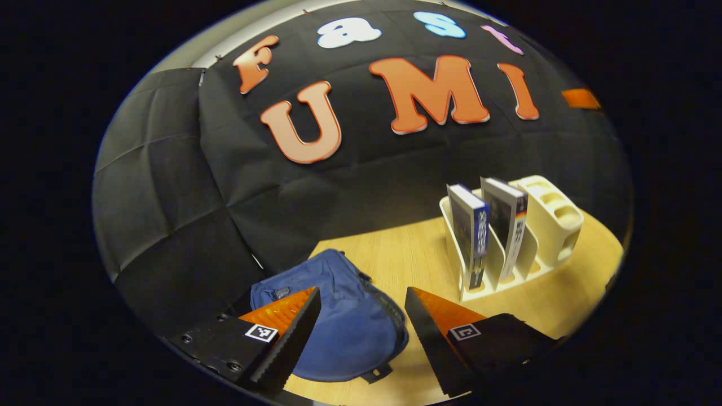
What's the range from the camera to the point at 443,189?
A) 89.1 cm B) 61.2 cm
B
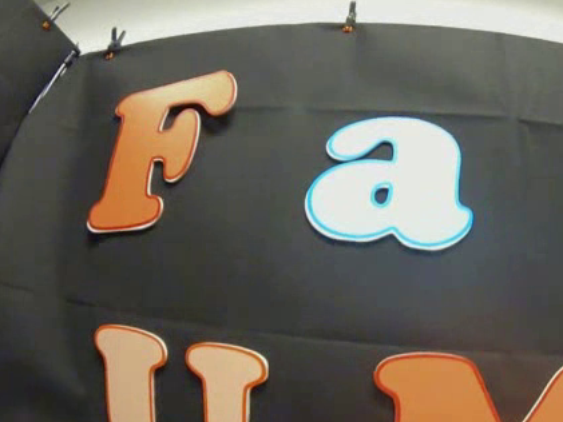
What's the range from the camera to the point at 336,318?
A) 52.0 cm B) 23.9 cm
A
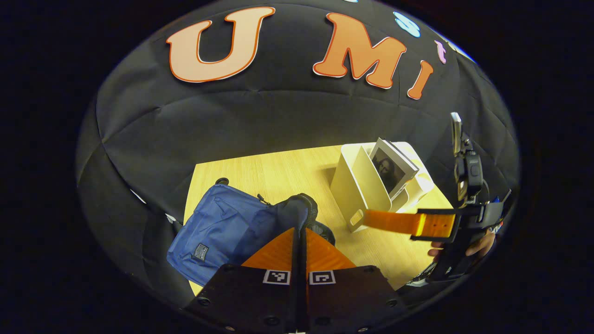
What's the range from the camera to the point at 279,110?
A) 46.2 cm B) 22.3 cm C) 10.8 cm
A
